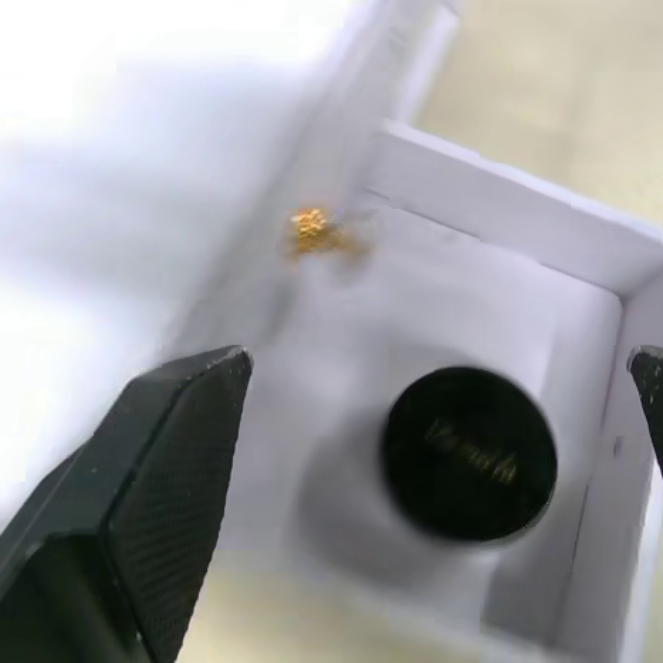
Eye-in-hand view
9 centimeters: is the round black compact wider than that?
no

Find the depth of the round black compact. (Unit: cm)
15.0 centimeters

